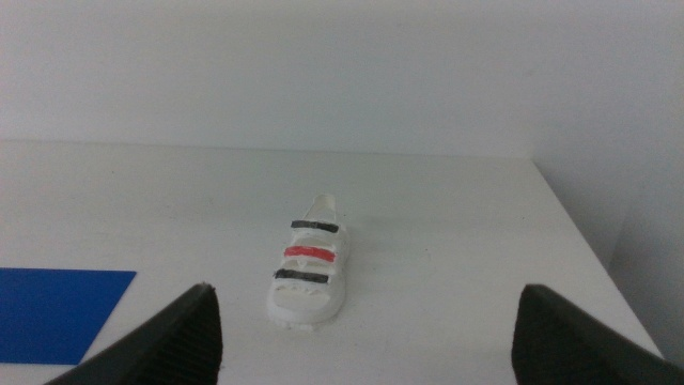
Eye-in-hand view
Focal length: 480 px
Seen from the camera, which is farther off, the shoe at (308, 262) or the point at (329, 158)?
the point at (329, 158)
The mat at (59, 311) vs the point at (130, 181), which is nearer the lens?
the mat at (59, 311)
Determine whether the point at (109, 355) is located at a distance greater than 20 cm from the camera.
no
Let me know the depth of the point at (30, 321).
about 35.0 cm
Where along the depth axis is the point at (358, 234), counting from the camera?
about 46.6 cm
